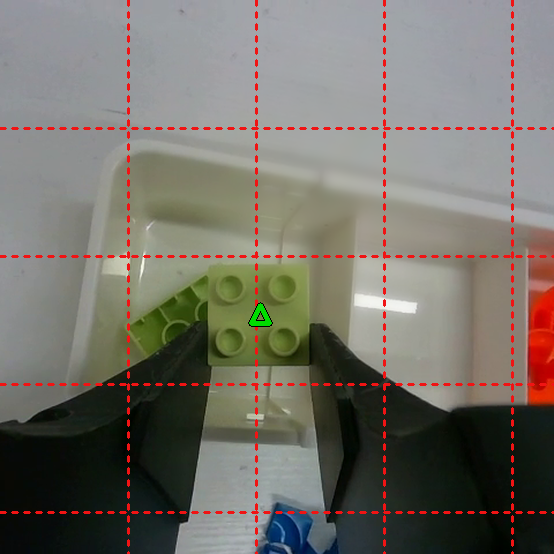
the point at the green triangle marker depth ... 141 millimetres.
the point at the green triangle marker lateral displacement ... 2 millimetres to the left.
